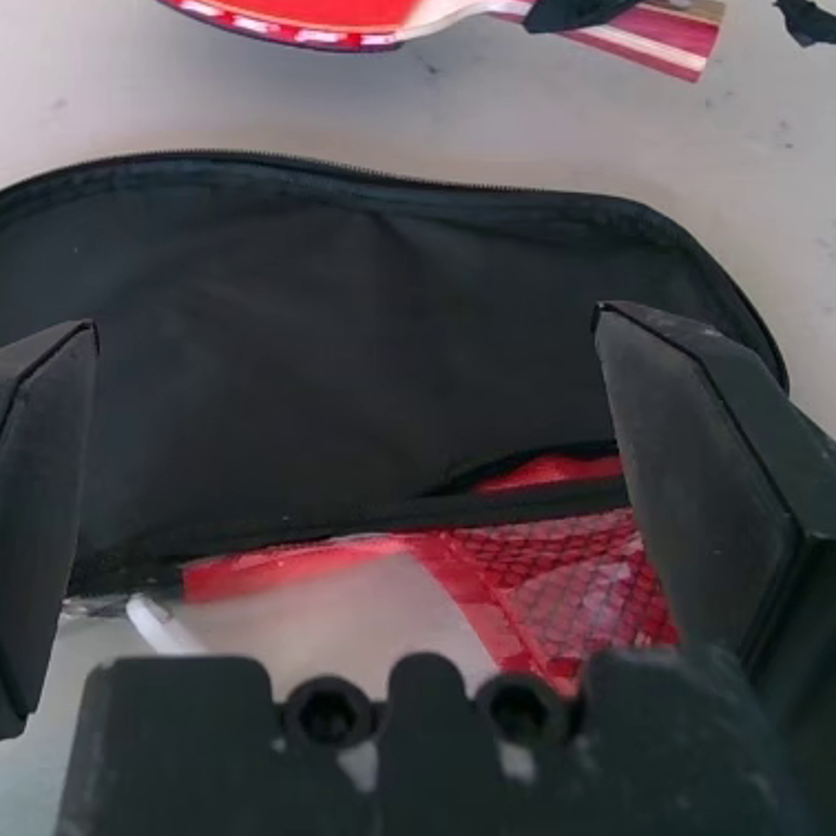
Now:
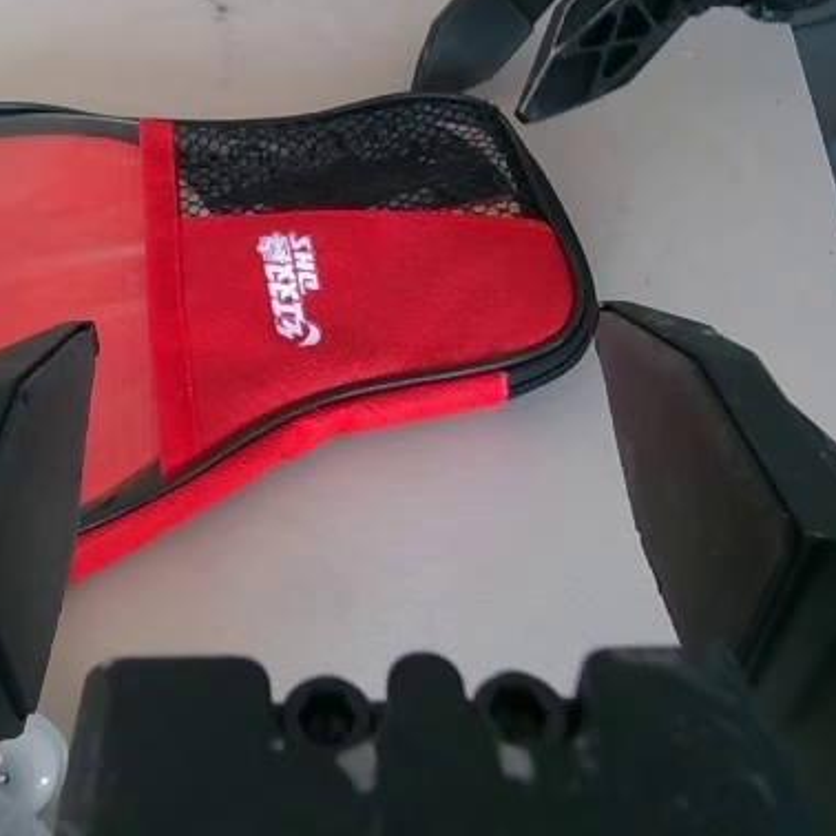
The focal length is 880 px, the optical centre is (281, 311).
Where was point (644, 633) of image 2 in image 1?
hidden
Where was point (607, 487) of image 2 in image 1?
hidden
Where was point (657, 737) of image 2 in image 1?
on the gripper
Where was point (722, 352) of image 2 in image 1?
on the gripper
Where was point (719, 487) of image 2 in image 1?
on the gripper
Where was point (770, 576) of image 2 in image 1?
on the gripper
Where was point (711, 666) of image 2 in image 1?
on the gripper
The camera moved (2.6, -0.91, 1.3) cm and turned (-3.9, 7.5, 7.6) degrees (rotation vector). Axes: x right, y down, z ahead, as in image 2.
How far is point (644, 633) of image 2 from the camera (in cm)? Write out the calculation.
In image 1: hidden, so can't triangulate
Estimated depth ≈ 21.0 cm
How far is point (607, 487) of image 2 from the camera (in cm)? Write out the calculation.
In image 1: hidden, so can't triangulate
Estimated depth ≈ 23.5 cm
